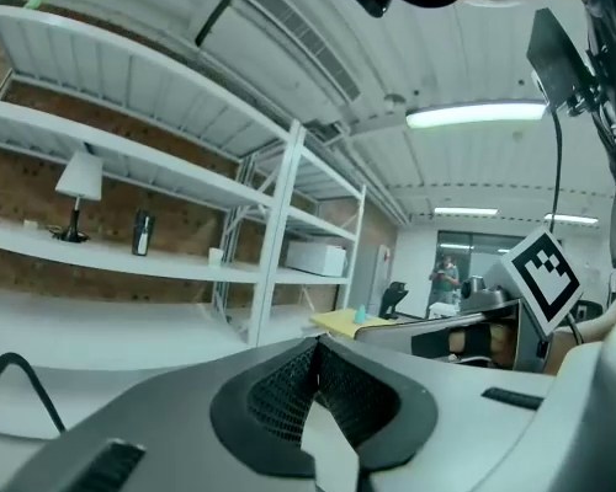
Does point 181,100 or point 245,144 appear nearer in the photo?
point 181,100

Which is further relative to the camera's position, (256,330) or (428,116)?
(428,116)

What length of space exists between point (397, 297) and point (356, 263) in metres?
1.11

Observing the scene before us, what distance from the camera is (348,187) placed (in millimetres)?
1611

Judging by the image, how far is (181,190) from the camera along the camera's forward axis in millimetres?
1044

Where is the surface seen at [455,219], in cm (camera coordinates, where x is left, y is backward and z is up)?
(-401.4, -427.0, 72.6)

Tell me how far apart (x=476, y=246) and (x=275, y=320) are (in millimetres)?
5337

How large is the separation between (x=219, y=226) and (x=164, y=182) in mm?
583

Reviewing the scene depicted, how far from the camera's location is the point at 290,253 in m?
1.74

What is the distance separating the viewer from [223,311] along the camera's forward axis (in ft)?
4.20

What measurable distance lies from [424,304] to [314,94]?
5173 mm

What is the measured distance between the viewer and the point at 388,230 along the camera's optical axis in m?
4.56

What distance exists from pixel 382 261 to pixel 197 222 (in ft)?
7.72

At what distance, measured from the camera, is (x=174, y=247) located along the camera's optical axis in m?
1.19

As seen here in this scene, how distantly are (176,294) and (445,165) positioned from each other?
3.71 meters

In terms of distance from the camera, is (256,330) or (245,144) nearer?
(256,330)

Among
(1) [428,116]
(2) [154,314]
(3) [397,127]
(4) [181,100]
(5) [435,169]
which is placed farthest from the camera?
(5) [435,169]

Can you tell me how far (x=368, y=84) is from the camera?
4.651ft

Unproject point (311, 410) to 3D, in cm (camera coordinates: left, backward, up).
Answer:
(-1.9, -115.5, -126.5)

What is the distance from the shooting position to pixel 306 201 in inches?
84.38

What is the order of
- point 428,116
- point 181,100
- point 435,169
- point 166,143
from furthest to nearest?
point 435,169 → point 428,116 → point 166,143 → point 181,100

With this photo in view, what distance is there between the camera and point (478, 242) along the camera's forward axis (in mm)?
3895

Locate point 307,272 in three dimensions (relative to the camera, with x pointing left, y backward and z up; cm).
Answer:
(0.5, -158.6, -22.8)
